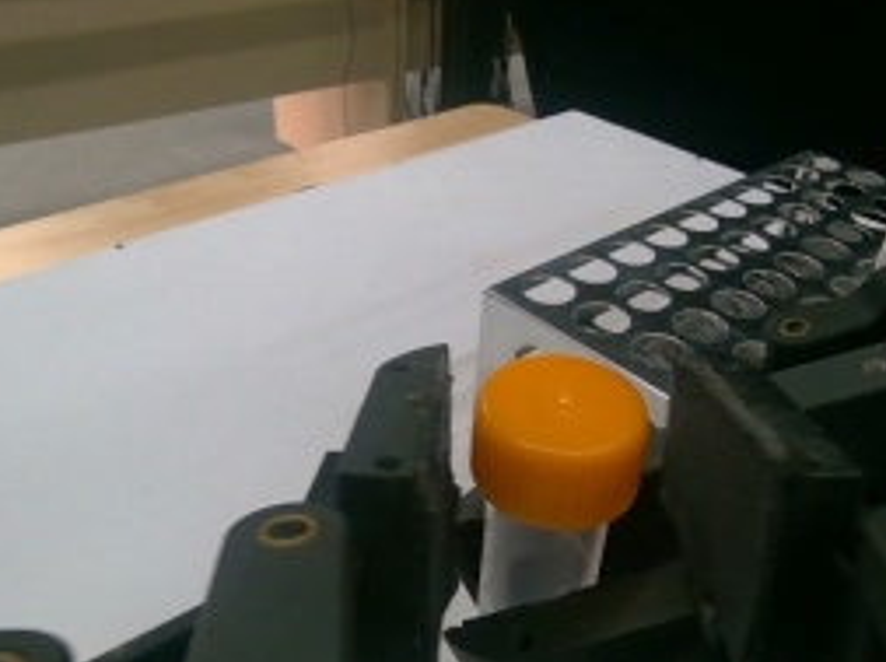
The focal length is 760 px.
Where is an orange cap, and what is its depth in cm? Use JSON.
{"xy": [562, 411], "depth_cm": 9.5}
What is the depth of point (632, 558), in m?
0.12
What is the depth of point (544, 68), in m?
1.46
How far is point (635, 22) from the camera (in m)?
1.23
